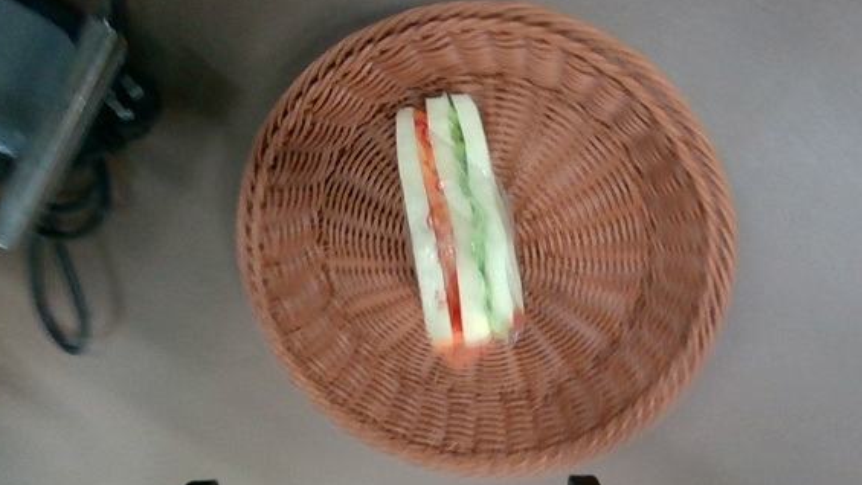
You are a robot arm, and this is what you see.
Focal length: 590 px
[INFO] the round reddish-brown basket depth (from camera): 35.8 cm
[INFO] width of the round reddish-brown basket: 28.6 cm
